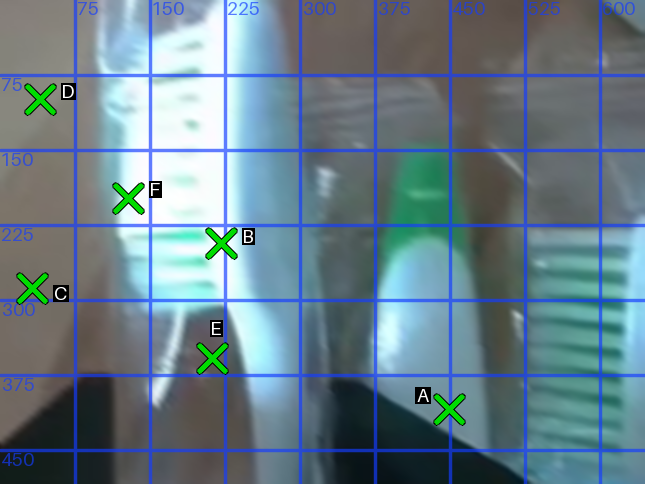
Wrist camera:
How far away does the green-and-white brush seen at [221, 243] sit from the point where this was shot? 91 millimeters.
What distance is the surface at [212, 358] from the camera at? 105 millimeters.
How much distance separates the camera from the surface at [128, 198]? 99 millimeters.
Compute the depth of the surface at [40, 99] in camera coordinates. 103 millimeters.
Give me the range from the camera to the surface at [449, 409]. 101 millimeters.
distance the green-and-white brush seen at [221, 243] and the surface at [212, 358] 19 millimeters.
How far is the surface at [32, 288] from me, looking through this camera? 104 millimeters.
